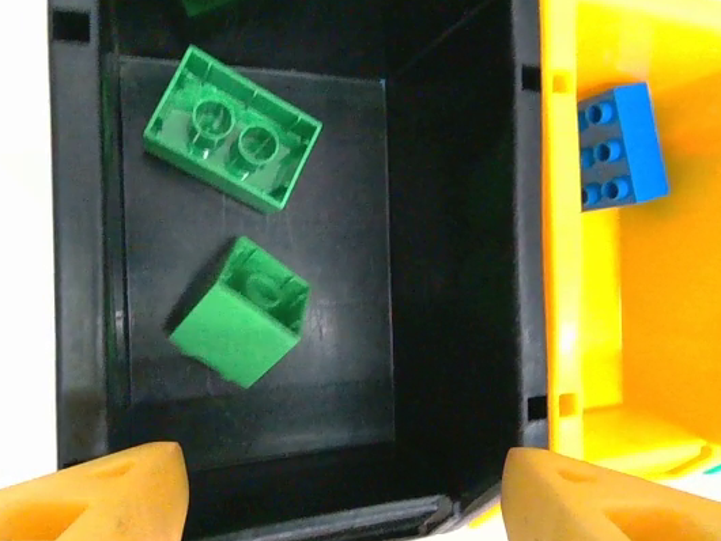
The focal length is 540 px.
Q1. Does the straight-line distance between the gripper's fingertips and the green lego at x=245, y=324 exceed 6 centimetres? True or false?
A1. true

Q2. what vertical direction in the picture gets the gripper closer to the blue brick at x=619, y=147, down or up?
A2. up

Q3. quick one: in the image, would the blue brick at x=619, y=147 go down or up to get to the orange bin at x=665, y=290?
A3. down

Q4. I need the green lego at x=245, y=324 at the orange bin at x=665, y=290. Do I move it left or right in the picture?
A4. right

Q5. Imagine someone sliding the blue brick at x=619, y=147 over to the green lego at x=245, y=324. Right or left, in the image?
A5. left

